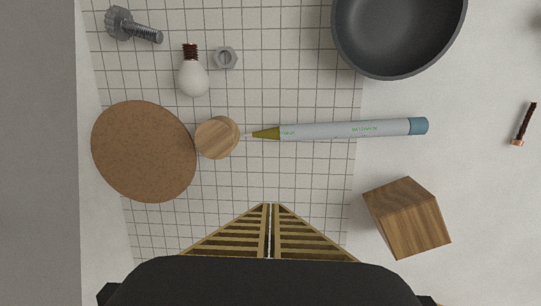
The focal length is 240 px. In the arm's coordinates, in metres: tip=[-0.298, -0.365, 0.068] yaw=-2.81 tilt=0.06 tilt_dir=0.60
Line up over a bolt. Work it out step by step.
Bolt: at (125, 26)
Where the gripper would land: (277, 160)
Error right in the picture ≈ -0.118 m
Error up in the picture ≈ 0.105 m
Picture right, in the arm's axes = (cos(yaw), sin(yaw)) = (cos(-2.81), sin(-2.81)) = (-0.946, -0.326)
Picture up, in the arm's axes = (-sin(yaw), cos(yaw)) = (0.326, -0.946)
Move = error right × picture right + error up × picture up = -0.118 × (-0.946, -0.326) + 0.105 × (0.326, -0.946) = (0.146, -0.061) m
Target = tip + move = (-0.298, -0.365) + (0.146, -0.061) = (-0.152, -0.426) m
Distance to move = √(0.146² + (-0.061)²) = 0.158 m
Lined up before moving (within 0.02 m)? 0.158 ≥ 0.02, so no
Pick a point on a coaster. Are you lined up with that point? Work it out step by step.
Coaster: at (143, 151)
Where the gripper would land: (277, 160)
Error right in the picture ≈ -0.125 m
Error up in the picture ≈ 0.003 m
Picture right, in the arm's axes = (cos(yaw), sin(yaw)) = (cos(-2.81), sin(-2.81)) = (-0.946, -0.326)
Picture up, in the arm's axes = (-sin(yaw), cos(yaw)) = (0.326, -0.946)
Move = error right × picture right + error up × picture up = -0.125 × (-0.946, -0.326) + 0.003 × (0.326, -0.946) = (0.119, 0.038) m
Target = tip + move = (-0.298, -0.365) + (0.119, 0.038) = (-0.179, -0.327) m
Distance to move = √(0.119² + 0.038²) = 0.125 m
Lined up (within 0.02 m)? 0.125 ≥ 0.02, so no
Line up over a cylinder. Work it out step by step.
Cylinder: at (217, 137)
Where the gripper would land: (277, 160)
Error right in the picture ≈ -0.048 m
Error up in the picture ≈ 0.025 m
Picture right, in the arm's axes = (cos(yaw), sin(yaw)) = (cos(-2.81), sin(-2.81)) = (-0.946, -0.326)
Picture up, in the arm's axes = (-sin(yaw), cos(yaw)) = (0.326, -0.946)
Move = error right × picture right + error up × picture up = -0.048 × (-0.946, -0.326) + 0.025 × (0.326, -0.946) = (0.054, -0.008) m
Target = tip + move = (-0.298, -0.365) + (0.054, -0.008) = (-0.244, -0.373) m
Distance to move = √(0.054² + (-0.008)²) = 0.055 m
Lined up before moving (within 0.02 m)? 0.055 ≥ 0.02, so no
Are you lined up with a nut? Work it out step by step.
Nut: at (219, 55)
Where the gripper would land: (277, 160)
Error right in the picture ≈ -0.050 m
Error up in the picture ≈ 0.087 m
Picture right, in the arm's axes = (cos(yaw), sin(yaw)) = (cos(-2.81), sin(-2.81)) = (-0.946, -0.326)
Picture up, in the arm's axes = (-sin(yaw), cos(yaw)) = (0.326, -0.946)
Move = error right × picture right + error up × picture up = -0.050 × (-0.946, -0.326) + 0.087 × (0.326, -0.946) = (0.076, -0.066) m
Target = tip + move = (-0.298, -0.365) + (0.076, -0.066) = (-0.222, -0.431) m
Distance to move = √(0.076² + (-0.066)²) = 0.101 m
Lined up (within 0.02 m)? 0.101 ≥ 0.02, so no
